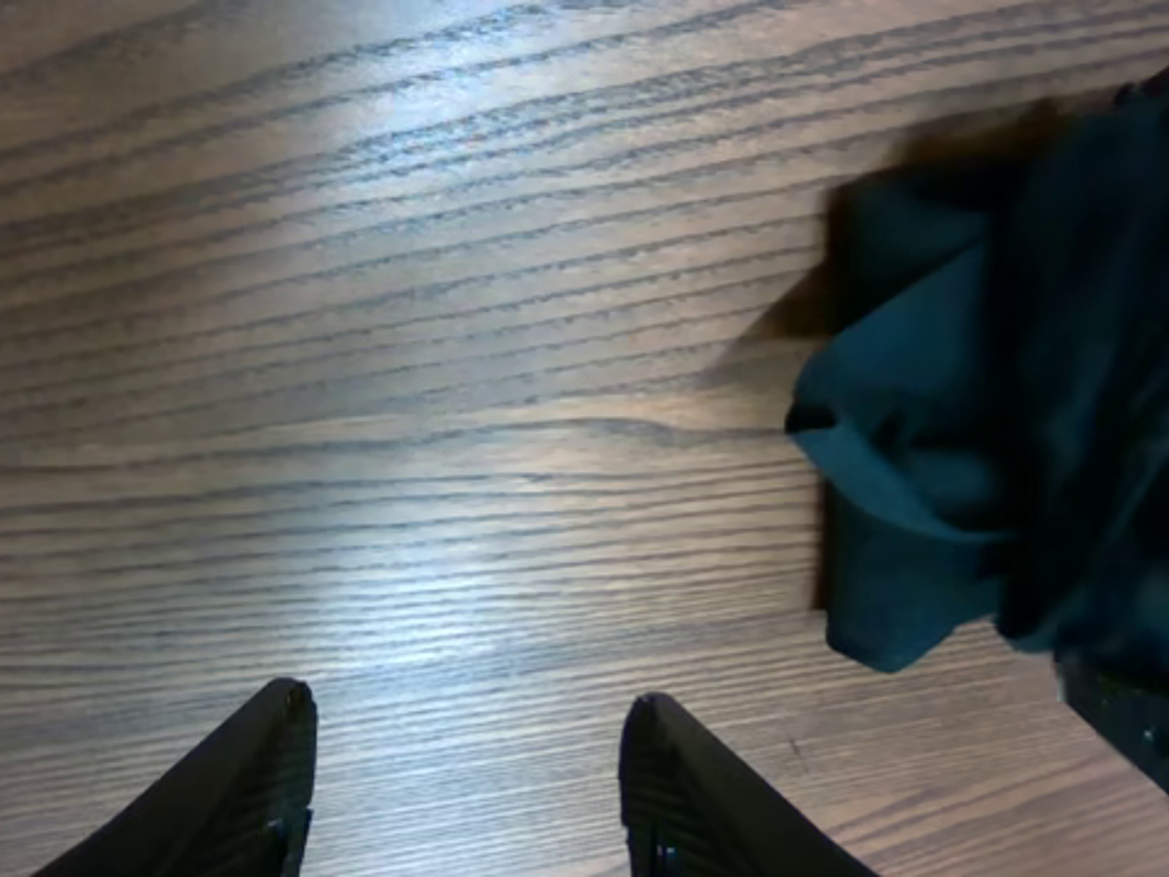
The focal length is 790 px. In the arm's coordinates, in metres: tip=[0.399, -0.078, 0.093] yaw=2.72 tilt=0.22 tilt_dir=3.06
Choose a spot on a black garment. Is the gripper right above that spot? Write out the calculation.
Black garment: at (1021, 417)
Going straight down, the gripper lands at: (383, 427)
Gap right in the picture ≈ 0.152 m
Gap up in the picture ≈ 0.003 m
Picture right, in the arm's axes = (cos(yaw), sin(yaw)) = (cos(2.72), sin(2.72)) = (-0.912, 0.409)
Picture up, in the arm's axes = (-sin(yaw), cos(yaw)) = (-0.409, -0.912)
Move = gap right × picture right + gap up × picture up = 0.152 × (-0.912, 0.409) + 0.003 × (-0.409, -0.912) = (-0.140, 0.059) m
Target = tip + move = (0.399, -0.078) + (-0.140, 0.059) = (0.259, -0.019) m
Distance to move = √((-0.140)² + 0.059²) = 0.152 m
Lined up (within 0.02 m)? 0.152 ≥ 0.02, so no
